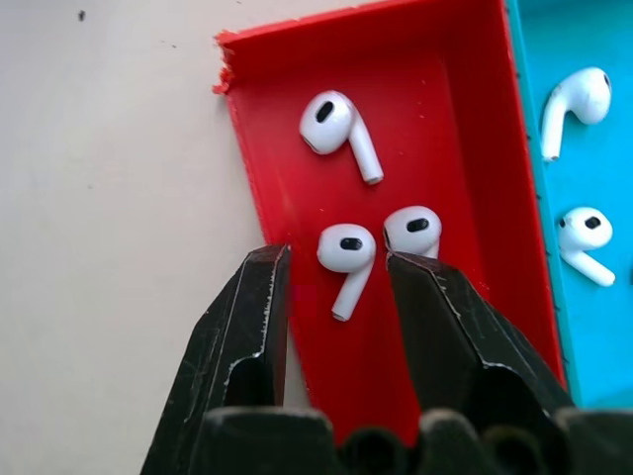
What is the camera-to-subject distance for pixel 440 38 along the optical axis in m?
0.117

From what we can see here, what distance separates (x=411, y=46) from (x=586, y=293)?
107 millimetres

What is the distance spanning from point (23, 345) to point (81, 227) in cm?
4.2

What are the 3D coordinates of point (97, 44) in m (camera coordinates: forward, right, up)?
(0.114, -0.063, 0.057)

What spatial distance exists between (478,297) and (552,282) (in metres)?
0.049

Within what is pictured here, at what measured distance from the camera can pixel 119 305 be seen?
12.3 cm

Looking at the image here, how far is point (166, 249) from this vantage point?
0.404 ft

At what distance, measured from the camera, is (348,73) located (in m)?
0.120

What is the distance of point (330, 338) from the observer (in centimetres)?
13.0

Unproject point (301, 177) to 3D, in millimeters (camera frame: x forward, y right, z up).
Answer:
(123, -3, 19)

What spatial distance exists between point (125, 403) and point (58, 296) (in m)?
0.040

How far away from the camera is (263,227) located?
12.3 centimetres

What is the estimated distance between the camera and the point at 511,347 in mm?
65

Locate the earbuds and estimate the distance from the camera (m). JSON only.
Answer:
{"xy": [343, 260], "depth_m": 0.119}

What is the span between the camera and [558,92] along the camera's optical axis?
4.97 inches

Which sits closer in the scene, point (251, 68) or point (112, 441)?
point (251, 68)

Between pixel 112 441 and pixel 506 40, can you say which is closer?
pixel 506 40
